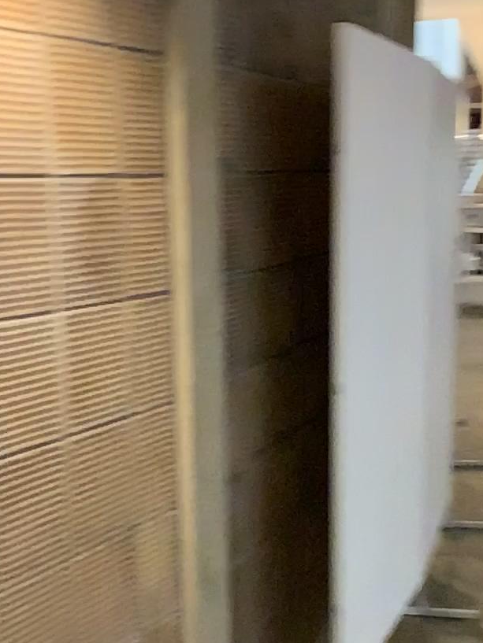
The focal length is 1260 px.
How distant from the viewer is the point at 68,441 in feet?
8.39

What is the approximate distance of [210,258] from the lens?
3121 mm

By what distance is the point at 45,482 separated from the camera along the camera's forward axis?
8.15 feet

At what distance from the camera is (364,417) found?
12.0ft

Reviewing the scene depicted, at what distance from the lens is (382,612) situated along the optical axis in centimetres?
397

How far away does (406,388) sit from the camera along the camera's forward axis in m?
4.04

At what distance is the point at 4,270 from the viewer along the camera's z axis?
7.69 ft

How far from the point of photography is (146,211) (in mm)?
2815

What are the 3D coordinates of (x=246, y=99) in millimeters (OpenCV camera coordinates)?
(12, -590, 3437)

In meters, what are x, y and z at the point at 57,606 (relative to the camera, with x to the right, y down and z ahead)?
(-0.38, 0.58, 2.52)

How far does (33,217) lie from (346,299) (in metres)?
1.32

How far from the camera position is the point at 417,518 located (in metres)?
4.65

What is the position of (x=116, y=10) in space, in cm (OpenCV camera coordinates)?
(-26, -64, 269)
